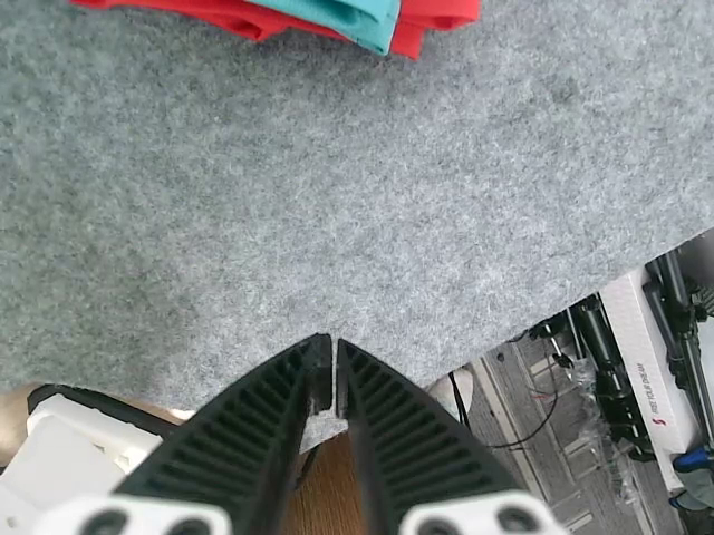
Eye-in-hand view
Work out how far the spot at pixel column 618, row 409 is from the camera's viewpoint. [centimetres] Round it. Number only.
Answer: 112
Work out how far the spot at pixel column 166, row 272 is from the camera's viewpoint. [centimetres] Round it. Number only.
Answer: 21
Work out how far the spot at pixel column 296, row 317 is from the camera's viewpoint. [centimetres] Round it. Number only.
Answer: 23
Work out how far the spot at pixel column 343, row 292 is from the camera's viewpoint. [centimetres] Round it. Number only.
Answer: 23
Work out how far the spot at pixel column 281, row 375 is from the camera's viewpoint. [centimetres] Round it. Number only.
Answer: 12
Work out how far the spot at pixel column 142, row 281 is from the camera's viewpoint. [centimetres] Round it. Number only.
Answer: 21
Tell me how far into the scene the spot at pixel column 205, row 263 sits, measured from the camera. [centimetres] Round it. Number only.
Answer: 21
